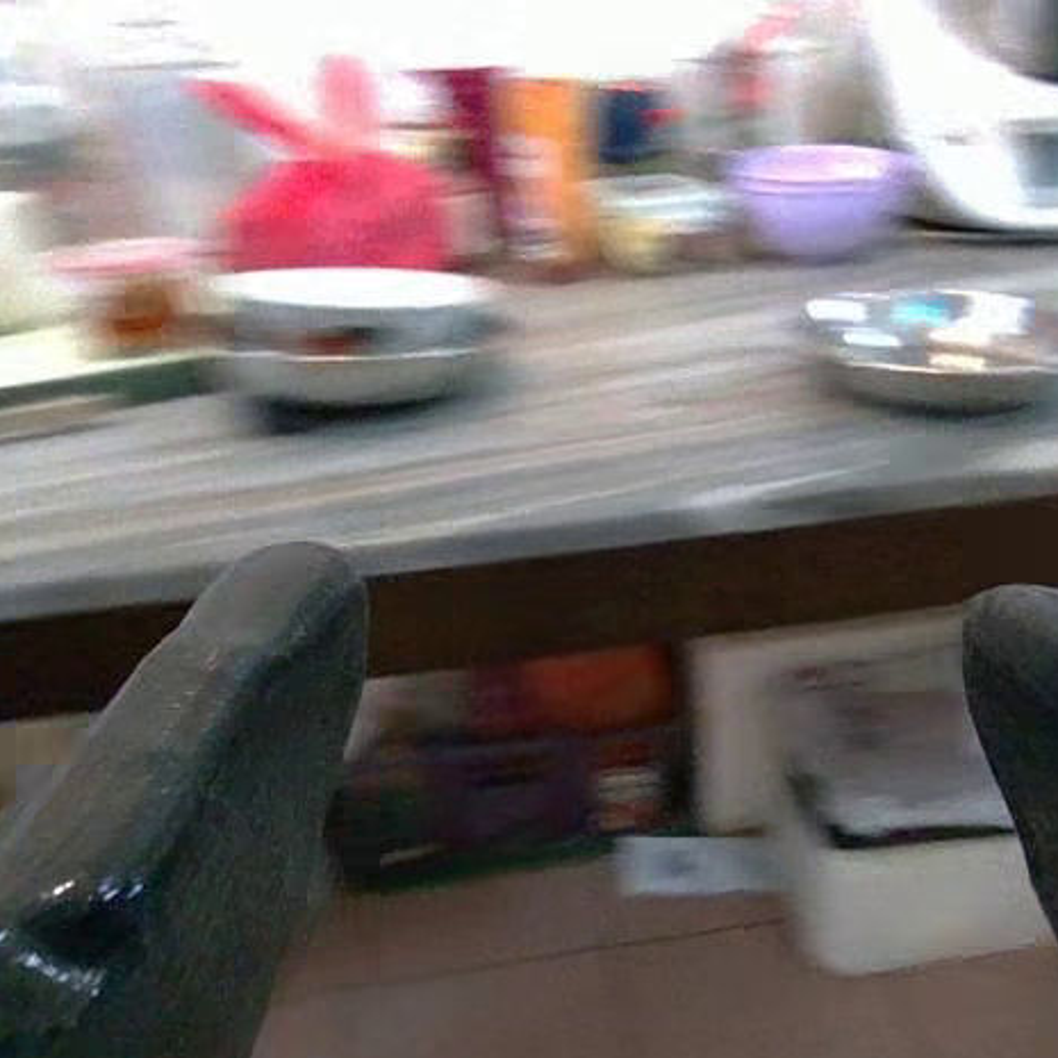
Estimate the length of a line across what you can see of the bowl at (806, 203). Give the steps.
Actual size ≈ 13.4 cm
Edges: (740, 203), (906, 203)
Apparent size = 906 - 740 = 166 px
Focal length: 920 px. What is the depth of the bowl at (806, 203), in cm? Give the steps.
Depth = focal length * actual size / apparent size = 920 * 13.4 / 166 = 74.3 cm
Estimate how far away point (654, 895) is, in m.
1.080
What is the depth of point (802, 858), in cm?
95.0
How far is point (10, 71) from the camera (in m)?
0.863
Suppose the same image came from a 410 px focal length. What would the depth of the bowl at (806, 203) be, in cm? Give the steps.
Depth = focal length * actual size / apparent size = 410 * 13.4 / 166 = 33.1 cm
